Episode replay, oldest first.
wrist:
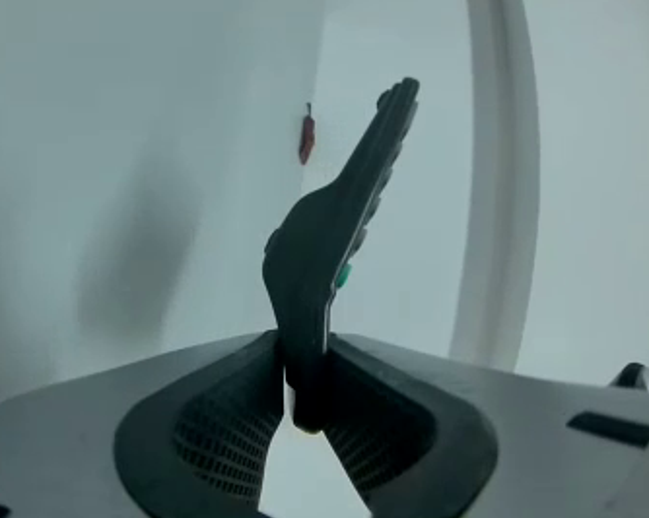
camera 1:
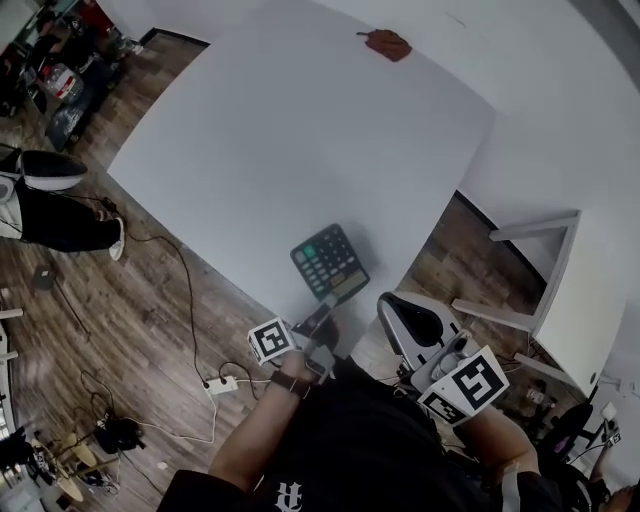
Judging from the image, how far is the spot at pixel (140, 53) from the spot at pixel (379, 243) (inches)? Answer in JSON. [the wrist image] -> {"estimate_in": 30.7}
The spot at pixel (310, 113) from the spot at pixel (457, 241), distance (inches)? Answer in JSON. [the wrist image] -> {"estimate_in": 23.5}
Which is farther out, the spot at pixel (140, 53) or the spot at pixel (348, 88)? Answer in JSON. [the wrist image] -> {"estimate": "spot at pixel (348, 88)"}
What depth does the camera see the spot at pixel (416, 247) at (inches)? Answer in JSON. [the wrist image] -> {"estimate_in": 34.1}
